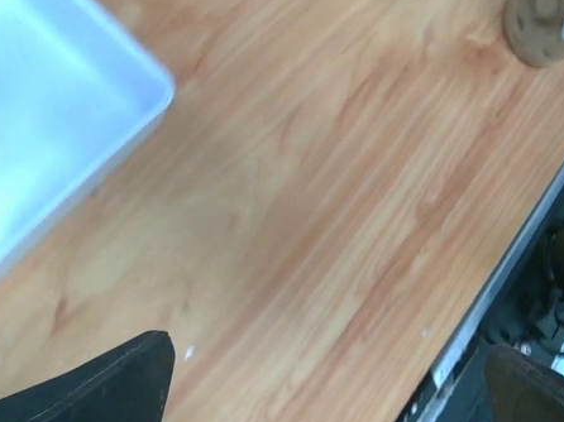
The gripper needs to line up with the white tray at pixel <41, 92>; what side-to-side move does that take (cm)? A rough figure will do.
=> 16 centimeters left.
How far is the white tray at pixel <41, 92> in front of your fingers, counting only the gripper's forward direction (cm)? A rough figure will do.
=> About 18 centimeters, forward only.
